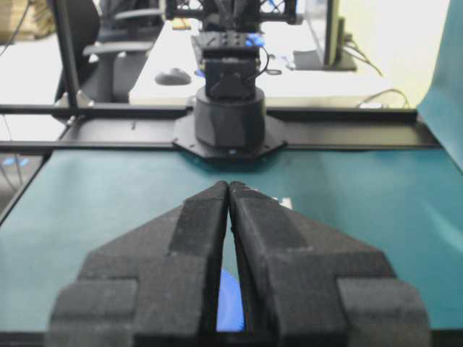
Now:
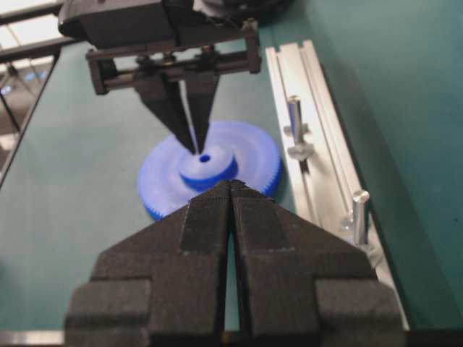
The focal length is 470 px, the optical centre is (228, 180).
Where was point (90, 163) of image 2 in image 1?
[58, 277]
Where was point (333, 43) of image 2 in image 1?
[309, 204]
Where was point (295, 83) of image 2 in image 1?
hidden
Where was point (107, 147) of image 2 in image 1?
[79, 263]
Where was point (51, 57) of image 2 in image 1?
[41, 156]
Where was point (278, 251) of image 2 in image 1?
on the gripper
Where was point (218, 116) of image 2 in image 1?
hidden
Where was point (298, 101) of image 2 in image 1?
hidden
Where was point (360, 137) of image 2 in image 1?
hidden
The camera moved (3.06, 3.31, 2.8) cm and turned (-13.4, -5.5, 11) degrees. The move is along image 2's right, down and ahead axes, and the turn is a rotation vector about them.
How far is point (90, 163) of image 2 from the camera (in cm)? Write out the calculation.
Same point in image 1: (58, 277)
Lens distortion: small
Corrected for the turn = (58, 277) rotated by (13.4, 5.5, -11) degrees = (121, 190)
Disparity in x = 121 - 90 = 31 px
Pixels from centre = 121 - 228 = -107 px
Depth = (focal length × move right - pixels from centre × move ahead) / disparity = (470 × 3.06 - (-107) × 2.8) / 31 = (1438.2 - (-299.6)) / 31 = 1737.8 / 31 = 56.1 cm
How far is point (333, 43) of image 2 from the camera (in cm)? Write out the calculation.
Same point in image 1: (309, 204)
Lens distortion: small
Corrected for the turn = (309, 204) rotated by (13.4, 5.5, -11) degrees = (351, 72)
Disparity in y = 72 - 43 = 29 px
Pixels from centre = 72 - 180 = -108 px
Depth = (focal length × move down - pixels from centre × move ahead) / disparity = (470 × 3.31 - (-108) × 2.8) / 29 = (1555.7 - (-302.4)) / 29 = 1858.1 / 29 = 64.1 cm
